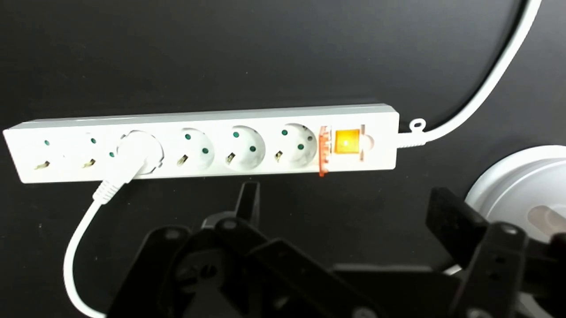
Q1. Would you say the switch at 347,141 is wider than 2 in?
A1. nope

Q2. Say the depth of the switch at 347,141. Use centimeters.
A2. approx. 26.5 cm

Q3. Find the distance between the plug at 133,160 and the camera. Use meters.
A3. approx. 0.278 m

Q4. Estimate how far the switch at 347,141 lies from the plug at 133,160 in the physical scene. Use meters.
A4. approx. 0.182 m

